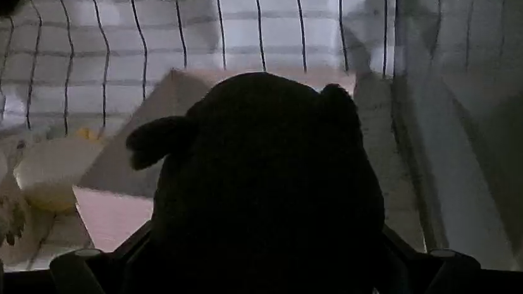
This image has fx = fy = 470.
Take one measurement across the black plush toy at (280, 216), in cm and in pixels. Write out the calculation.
Physical size ≈ 5.5 cm
Opposite edges: (152, 214), (384, 218)
Size in pixels = √((384 - 152)² + (218 - 214)²) = 232 px
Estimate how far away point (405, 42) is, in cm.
40.2
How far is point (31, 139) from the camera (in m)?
0.486
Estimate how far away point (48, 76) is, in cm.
51.1
